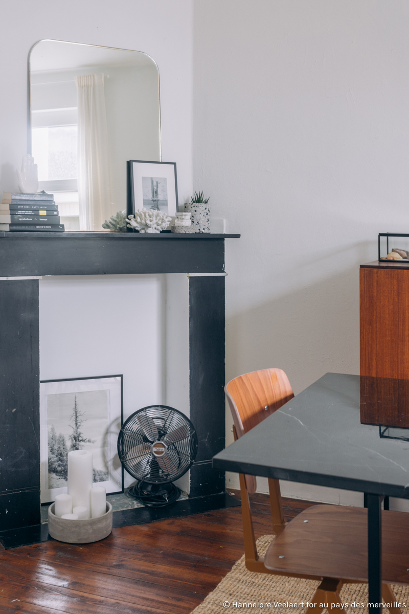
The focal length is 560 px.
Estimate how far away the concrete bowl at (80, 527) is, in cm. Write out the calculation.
Opposite edges: (47, 524), (112, 522)
True size ≈ 28.2 cm
Size in the image = √((112 − 47)² + (524 − 522)²) = 65 px
Depth = focal length × true size / size in the image = 560 × 28.2 / 65 = 243.0 cm
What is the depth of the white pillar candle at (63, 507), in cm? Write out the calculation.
Opposite edges: (61, 494), (61, 516)
True size ≈ 10.3 cm
Size in the image = 516 − 494 = 22 px
Depth = focal length × true size / size in the image = 560 × 10.3 / 22 = 262.2 cm
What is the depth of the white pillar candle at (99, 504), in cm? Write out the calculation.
Opposite edges: (98, 486), (98, 517)
True size ≈ 13.9 cm
Size in the image = 517 − 486 = 31 px
Depth = focal length × true size / size in the image = 560 × 13.9 / 31 = 251.1 cm
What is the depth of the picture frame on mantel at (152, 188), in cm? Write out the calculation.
Opposite edges: (170, 162), (170, 216)
True size ≈ 27.8 cm
Size in the image = 216 − 162 = 54 px
Depth = focal length × true size / size in the image = 560 × 27.8 / 54 = 288.3 cm
